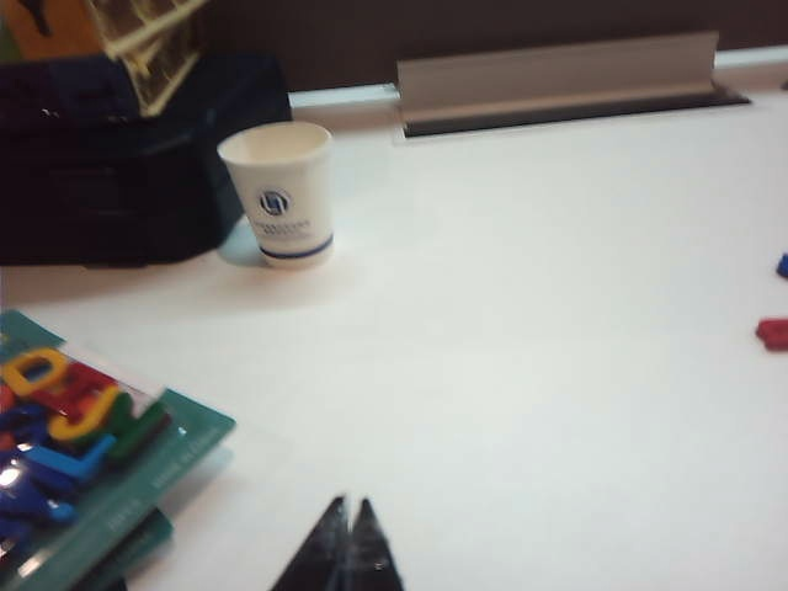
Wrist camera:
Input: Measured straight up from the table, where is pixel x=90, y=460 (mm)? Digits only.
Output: 40
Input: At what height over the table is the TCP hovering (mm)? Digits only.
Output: 130
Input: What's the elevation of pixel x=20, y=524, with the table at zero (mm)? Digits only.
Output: 34
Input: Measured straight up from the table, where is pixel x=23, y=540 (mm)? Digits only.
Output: 32
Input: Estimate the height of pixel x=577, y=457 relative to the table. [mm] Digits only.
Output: 0
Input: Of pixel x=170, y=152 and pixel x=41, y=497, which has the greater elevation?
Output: pixel x=170, y=152
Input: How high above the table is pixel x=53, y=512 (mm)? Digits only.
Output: 34
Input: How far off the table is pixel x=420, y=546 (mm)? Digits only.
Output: 0
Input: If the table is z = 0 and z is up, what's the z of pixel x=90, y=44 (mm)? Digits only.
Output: 150
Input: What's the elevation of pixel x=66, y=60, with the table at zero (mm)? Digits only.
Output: 140
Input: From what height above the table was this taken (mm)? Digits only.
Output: 216
